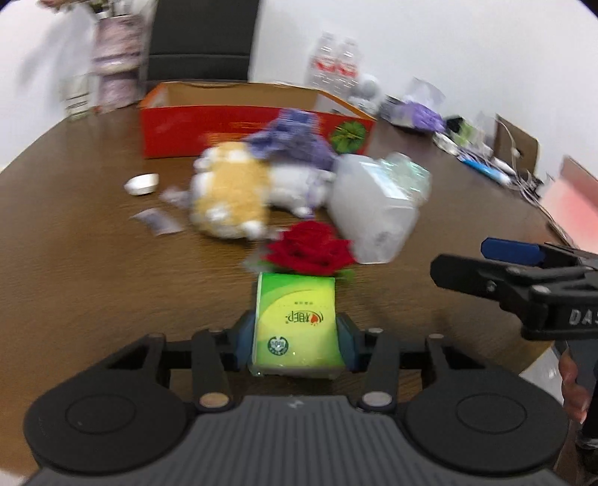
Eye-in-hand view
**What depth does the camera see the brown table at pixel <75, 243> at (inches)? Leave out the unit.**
7.5

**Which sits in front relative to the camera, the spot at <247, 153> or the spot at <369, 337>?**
spot at <369, 337>

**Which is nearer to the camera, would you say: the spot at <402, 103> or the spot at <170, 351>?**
spot at <170, 351>

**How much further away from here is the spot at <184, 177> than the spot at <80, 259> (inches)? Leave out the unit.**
4.6

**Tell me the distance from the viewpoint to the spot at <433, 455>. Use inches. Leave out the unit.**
1.5

